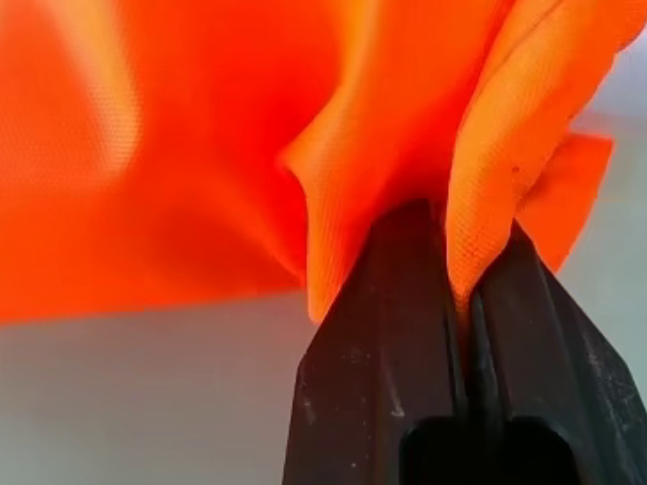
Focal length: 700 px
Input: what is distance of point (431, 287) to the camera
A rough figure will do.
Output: The z-distance from the camera to point (431, 287) is 0.07 m.
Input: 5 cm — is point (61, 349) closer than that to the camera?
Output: no
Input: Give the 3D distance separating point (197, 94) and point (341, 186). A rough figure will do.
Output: In the real scene, point (197, 94) and point (341, 186) are separated by 0.02 m, point to point.
